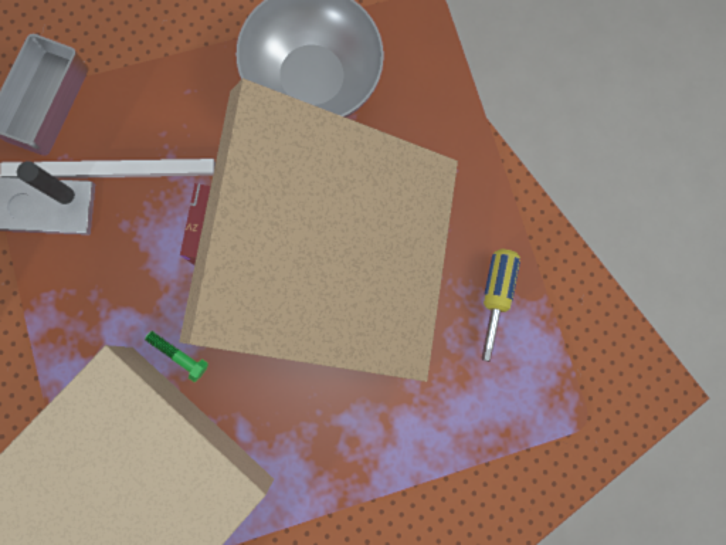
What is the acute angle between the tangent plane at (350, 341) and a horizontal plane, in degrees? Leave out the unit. 27
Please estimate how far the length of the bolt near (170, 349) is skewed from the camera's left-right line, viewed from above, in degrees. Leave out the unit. 35
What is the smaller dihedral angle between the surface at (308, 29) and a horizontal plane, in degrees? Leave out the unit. 34
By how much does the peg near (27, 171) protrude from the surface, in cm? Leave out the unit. 6.1
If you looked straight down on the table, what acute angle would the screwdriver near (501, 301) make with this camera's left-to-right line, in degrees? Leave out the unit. 77
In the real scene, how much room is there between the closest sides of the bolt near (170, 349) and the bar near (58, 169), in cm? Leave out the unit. 12.7
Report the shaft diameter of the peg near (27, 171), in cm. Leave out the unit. 1.5
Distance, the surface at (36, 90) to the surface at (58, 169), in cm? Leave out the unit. 7.5
